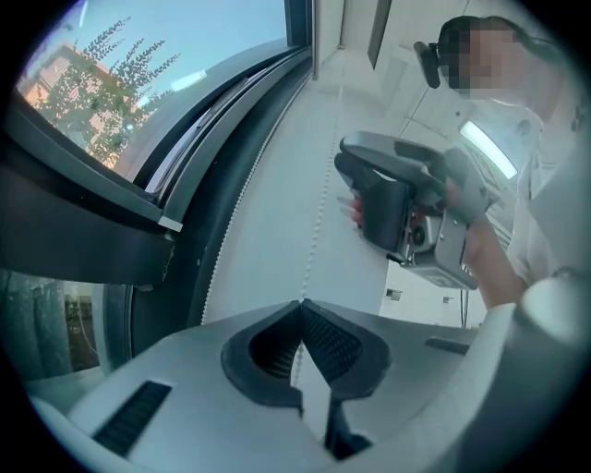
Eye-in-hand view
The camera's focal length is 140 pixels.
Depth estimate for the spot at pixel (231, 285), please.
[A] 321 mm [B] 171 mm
B
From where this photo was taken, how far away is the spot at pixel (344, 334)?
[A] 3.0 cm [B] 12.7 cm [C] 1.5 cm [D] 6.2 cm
D
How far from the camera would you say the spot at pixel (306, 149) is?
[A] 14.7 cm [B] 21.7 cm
B
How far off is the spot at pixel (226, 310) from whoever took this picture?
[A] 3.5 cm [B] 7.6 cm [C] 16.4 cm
C
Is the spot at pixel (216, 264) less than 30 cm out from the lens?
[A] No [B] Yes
B
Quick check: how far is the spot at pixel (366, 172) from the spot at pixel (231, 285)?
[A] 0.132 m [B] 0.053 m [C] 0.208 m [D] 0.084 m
C
